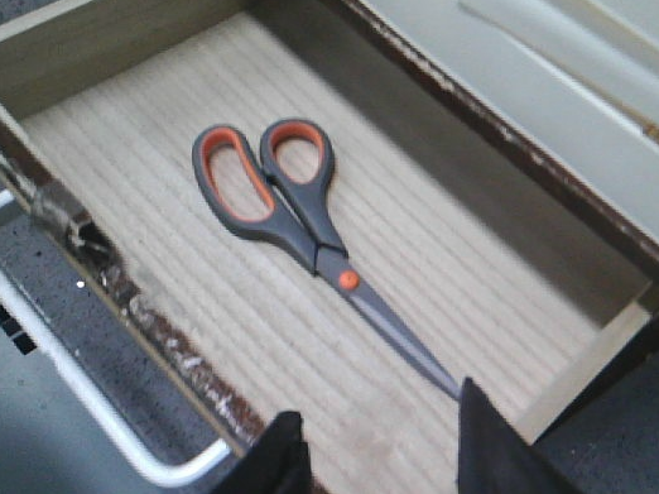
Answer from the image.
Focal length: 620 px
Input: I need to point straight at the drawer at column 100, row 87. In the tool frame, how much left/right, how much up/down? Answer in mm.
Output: left by 160 / up by 49
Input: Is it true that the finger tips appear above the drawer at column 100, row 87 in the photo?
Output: no
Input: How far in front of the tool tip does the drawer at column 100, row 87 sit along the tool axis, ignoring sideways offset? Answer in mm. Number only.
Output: 270
